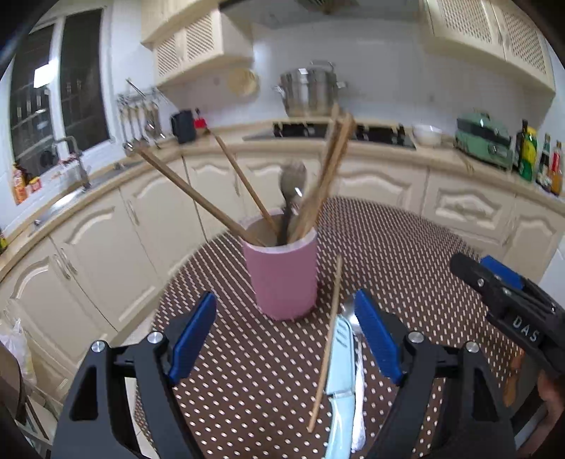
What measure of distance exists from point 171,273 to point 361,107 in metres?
1.459

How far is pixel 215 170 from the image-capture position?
101.2 cm

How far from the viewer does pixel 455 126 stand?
2.586 ft

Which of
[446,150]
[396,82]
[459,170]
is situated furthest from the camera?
[396,82]

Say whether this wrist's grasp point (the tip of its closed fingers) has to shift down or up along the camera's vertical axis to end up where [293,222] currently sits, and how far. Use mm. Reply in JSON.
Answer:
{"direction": "up", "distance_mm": 50}

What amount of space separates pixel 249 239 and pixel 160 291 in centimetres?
116.5

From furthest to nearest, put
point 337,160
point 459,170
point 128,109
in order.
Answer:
point 128,109, point 459,170, point 337,160

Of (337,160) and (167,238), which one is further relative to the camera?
(167,238)

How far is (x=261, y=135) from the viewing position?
38.68 inches

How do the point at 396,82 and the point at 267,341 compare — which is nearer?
the point at 267,341

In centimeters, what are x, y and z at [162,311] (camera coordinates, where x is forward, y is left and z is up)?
(26.6, 17.7, -10.9)

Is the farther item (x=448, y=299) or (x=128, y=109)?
(x=128, y=109)

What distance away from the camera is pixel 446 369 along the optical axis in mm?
54

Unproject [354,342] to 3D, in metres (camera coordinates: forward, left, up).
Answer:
(0.212, -0.077, -0.118)

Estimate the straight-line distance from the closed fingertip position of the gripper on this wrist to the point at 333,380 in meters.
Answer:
0.127

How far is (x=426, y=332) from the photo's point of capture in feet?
0.673

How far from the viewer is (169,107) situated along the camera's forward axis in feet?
4.437

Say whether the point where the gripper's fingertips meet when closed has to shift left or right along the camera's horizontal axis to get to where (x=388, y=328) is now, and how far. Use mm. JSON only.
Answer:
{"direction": "right", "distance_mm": 44}

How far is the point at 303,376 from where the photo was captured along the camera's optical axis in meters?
0.188

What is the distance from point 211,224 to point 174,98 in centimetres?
114.8

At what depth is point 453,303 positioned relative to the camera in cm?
22.8

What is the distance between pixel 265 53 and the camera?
3.362 ft

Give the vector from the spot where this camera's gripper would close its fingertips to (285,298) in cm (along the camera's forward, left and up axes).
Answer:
(9.5, -0.2, -3.2)

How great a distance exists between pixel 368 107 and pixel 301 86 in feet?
1.463

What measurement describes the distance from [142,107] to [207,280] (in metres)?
1.593

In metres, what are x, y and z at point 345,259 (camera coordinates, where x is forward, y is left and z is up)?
(0.333, -0.096, -0.037)

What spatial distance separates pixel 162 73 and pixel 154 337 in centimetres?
179.9
